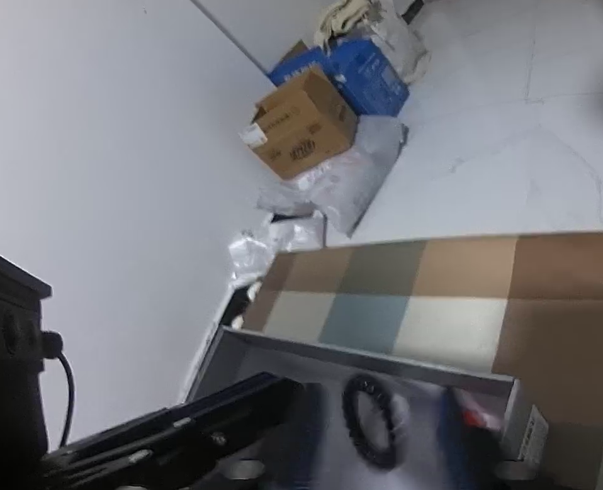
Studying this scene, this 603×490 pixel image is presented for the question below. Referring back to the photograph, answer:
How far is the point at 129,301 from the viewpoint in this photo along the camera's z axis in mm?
952

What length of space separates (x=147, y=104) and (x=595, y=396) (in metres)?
1.14

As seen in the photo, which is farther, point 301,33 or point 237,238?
point 301,33

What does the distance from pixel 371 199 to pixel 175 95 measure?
652 mm

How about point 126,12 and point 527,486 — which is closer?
point 527,486

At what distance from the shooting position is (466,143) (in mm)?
943

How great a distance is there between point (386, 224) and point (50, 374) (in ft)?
3.11

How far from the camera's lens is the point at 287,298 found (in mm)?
311

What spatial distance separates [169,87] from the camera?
102.8cm

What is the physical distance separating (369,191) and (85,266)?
0.78 metres

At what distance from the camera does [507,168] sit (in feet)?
2.61

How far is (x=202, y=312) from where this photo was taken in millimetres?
1083

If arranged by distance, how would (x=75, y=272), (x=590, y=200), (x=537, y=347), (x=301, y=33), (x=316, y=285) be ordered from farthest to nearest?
(x=301, y=33)
(x=75, y=272)
(x=590, y=200)
(x=316, y=285)
(x=537, y=347)

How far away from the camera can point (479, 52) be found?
1.21m

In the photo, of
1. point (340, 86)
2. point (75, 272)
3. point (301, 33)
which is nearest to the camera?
point (75, 272)

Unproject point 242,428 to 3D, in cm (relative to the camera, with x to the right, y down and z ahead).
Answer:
(-2.2, 6.0, 12.0)

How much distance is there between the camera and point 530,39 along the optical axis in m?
1.06

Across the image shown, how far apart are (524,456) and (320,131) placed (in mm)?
1001

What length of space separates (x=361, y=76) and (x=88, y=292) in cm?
99.5

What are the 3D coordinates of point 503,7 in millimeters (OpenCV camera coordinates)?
(829, -1122, 1348)

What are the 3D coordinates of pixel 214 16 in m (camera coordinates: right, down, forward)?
(-0.325, -0.762, 1.115)

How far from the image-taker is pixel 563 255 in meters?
0.17

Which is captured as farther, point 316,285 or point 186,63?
point 186,63
